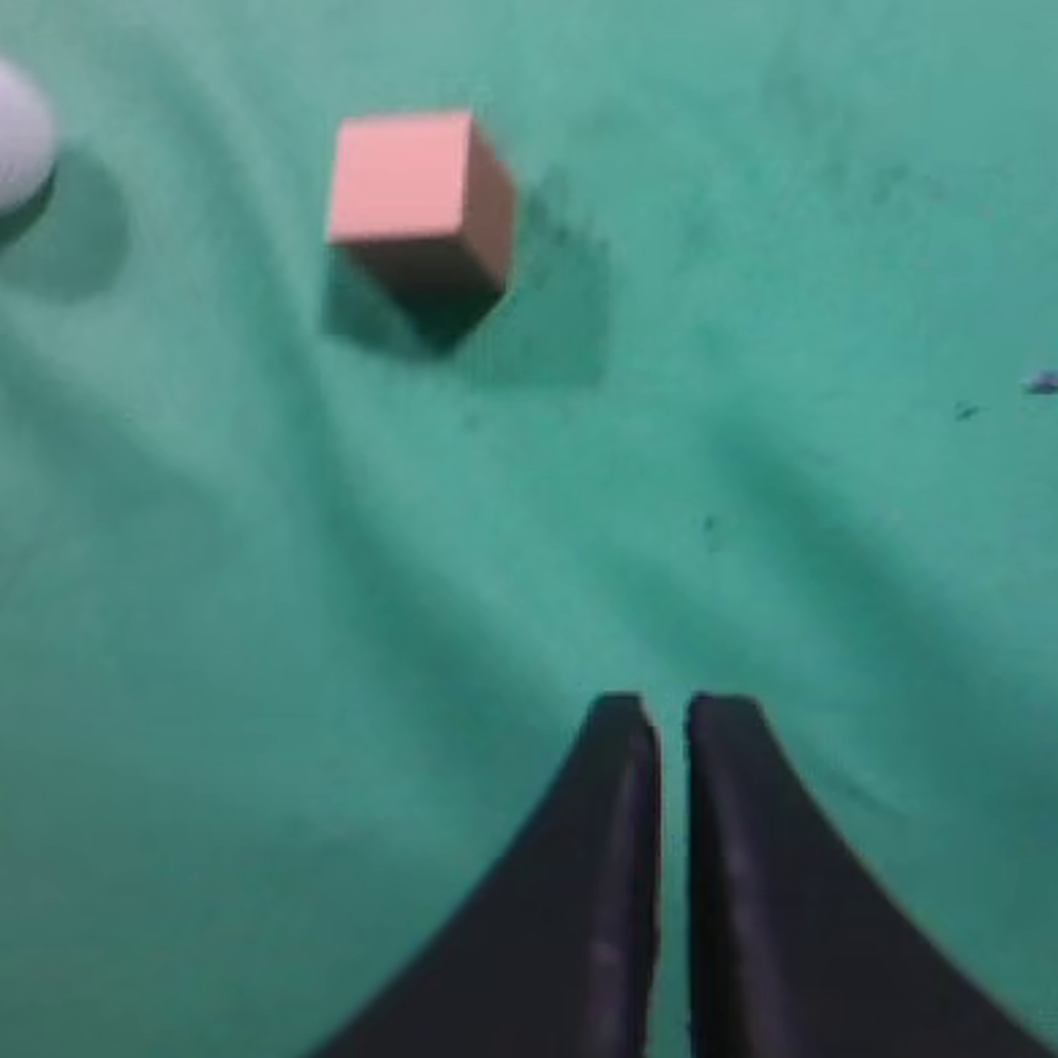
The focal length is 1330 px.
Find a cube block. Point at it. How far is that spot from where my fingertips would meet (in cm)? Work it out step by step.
Where the fingertips would meet: pixel (662, 696), depth ~ 12.1 cm
Cube block: pixel (425, 194), depth ~ 28.2 cm
Ahead = object depth - fingertip depth = 28.2 - 12.1 = 16.1 cm
Right of the fingertips ~ -5.2 cm
Down from the fingertips ~ -7.2 cm
Total distance = sqrt(ahead**2 + right**2 + down**2) = sqrt(16.1**2 + (-5.2)**2 + (-7.2)**2) = 18.4 cm
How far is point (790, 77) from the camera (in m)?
0.306
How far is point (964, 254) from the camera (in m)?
0.282
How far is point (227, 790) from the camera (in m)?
0.280
